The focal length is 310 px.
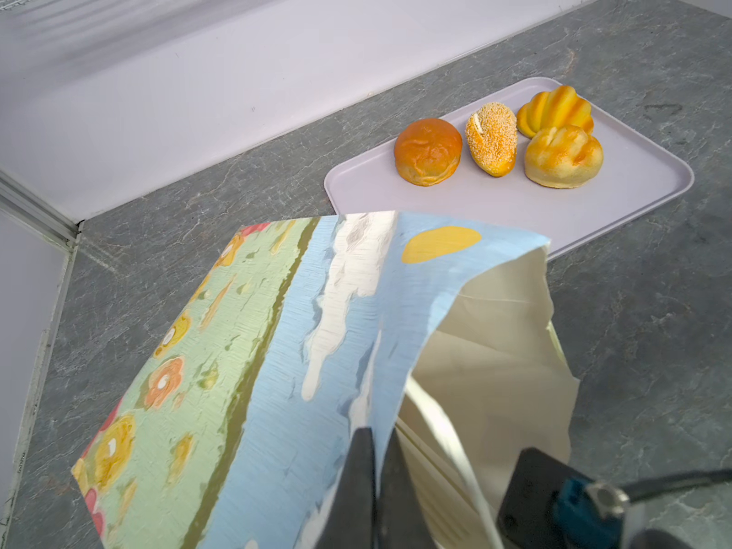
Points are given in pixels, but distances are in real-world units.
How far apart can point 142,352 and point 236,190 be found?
25.9 centimetres

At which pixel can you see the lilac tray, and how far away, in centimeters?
(446, 204), 39.9 centimeters

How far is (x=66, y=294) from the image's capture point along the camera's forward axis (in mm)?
466

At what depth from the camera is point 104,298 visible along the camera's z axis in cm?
44.4

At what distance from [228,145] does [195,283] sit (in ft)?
0.890

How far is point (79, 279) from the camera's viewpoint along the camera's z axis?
1.559ft

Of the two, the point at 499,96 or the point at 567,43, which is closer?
the point at 499,96

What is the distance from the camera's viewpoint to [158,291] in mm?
430

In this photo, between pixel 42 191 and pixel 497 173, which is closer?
pixel 497 173

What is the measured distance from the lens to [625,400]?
0.851ft

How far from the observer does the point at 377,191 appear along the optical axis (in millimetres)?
435

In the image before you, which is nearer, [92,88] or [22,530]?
[22,530]

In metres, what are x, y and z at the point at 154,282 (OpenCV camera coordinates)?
(-0.300, 0.011, 0.440)

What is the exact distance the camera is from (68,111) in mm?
460

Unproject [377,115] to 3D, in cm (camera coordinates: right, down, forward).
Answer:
(2.0, -25.7, 53.0)

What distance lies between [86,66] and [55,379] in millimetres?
400

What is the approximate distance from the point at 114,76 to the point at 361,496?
618 millimetres

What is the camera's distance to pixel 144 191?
55.6 cm
